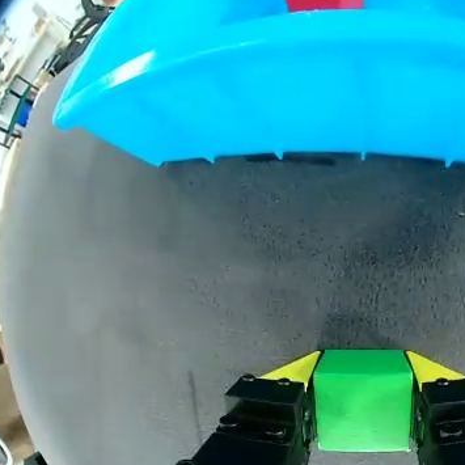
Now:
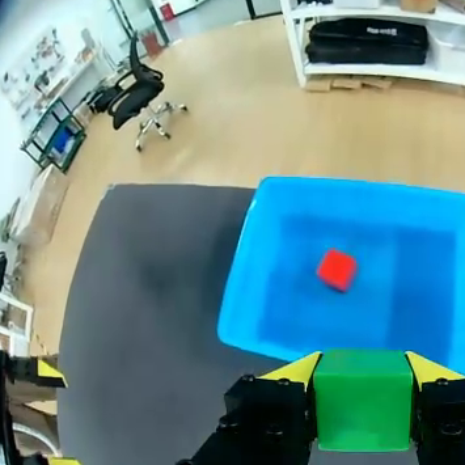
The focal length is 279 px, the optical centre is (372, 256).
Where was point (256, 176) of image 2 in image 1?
hidden
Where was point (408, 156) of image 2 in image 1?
hidden
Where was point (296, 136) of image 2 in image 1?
hidden
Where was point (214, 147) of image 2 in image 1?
hidden
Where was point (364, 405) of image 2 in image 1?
moved
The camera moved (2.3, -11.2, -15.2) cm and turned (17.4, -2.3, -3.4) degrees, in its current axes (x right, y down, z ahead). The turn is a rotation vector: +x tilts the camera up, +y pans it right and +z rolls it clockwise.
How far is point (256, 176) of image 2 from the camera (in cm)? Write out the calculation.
Match in image 1: hidden, so can't triangulate
Depth: about 126.4 cm
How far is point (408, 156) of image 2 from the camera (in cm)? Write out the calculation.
Match in image 1: hidden, so can't triangulate
Depth: about 126.9 cm
